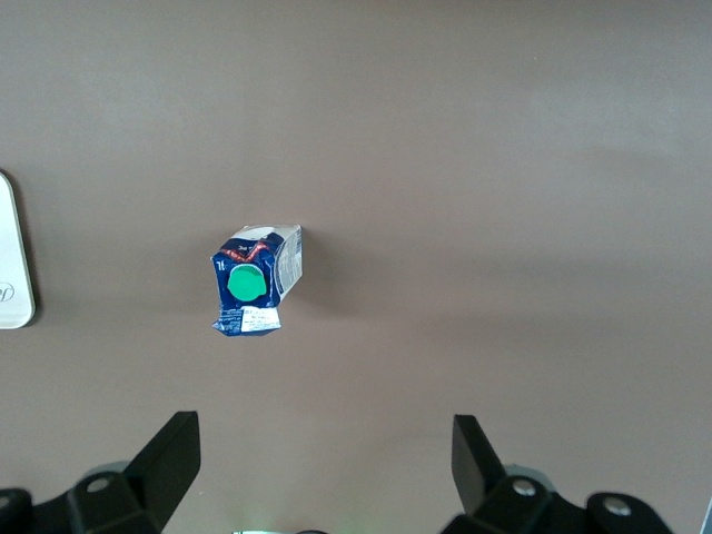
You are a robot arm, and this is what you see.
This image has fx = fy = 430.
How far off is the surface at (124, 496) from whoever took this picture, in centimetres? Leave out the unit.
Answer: 10.3
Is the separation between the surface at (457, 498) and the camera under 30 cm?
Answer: nope
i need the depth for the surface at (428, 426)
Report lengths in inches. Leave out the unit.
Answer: 25.5
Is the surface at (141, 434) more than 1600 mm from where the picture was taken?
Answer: nope
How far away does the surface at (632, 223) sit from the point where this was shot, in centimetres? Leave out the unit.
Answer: 57.4
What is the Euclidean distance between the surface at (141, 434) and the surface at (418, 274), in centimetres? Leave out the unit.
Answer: 48.0
